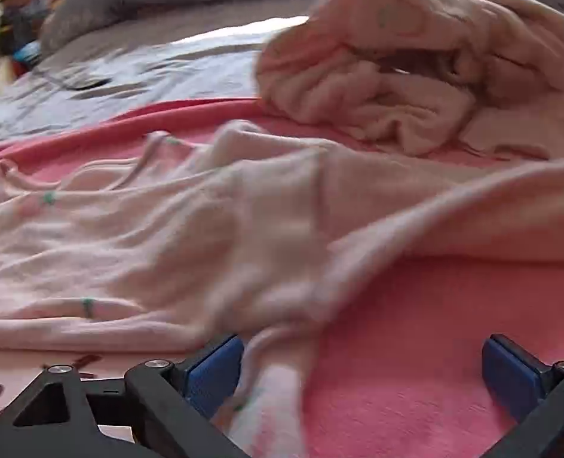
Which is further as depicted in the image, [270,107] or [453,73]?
[270,107]

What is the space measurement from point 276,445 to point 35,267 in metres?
0.162

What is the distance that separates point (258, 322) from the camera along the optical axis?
16.2cm

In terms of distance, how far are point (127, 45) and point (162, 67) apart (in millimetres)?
185

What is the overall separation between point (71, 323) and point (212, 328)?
0.218 feet

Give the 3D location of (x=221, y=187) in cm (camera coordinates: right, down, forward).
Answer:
(-2.8, -1.9, 20.3)

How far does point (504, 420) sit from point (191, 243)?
0.141 meters

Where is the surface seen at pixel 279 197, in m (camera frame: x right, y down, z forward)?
(-0.001, -0.013, 0.193)

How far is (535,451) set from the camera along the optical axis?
0.055m

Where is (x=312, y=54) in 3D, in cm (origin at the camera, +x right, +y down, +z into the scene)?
(1.9, -13.1, 31.8)

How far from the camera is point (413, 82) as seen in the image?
0.290 m

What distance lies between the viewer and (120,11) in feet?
2.873

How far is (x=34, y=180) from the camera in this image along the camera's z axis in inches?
12.15

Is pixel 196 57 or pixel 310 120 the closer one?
pixel 310 120

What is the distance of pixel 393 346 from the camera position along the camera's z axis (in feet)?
0.530

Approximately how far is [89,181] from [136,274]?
133 mm

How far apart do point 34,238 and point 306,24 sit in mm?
238

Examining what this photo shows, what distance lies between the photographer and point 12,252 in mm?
225

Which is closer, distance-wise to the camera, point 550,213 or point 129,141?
point 550,213

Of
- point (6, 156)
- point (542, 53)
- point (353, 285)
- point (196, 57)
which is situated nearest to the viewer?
point (353, 285)

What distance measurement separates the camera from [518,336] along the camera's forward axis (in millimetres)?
155

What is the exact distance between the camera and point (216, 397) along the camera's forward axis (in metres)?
0.120

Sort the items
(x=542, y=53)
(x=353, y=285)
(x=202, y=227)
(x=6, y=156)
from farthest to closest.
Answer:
(x=6, y=156), (x=542, y=53), (x=202, y=227), (x=353, y=285)
